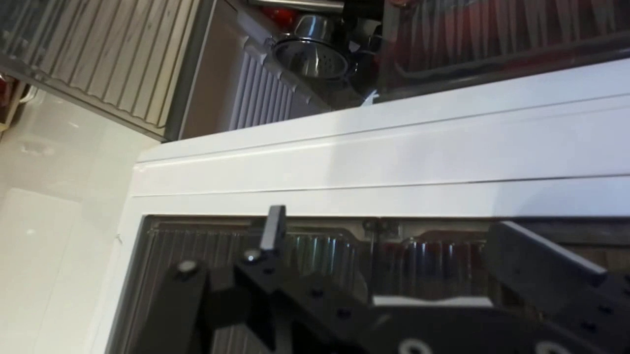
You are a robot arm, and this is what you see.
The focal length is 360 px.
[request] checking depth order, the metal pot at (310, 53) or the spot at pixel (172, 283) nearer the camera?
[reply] spot at pixel (172, 283)
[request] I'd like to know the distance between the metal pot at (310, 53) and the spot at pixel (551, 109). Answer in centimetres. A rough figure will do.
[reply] 34
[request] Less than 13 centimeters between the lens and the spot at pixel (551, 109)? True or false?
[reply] False
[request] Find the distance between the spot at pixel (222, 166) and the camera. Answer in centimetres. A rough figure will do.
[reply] 26
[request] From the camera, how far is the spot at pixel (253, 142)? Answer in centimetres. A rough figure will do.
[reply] 25
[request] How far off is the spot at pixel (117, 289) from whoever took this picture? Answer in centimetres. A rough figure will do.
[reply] 28
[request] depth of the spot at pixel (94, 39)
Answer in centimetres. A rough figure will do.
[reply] 27
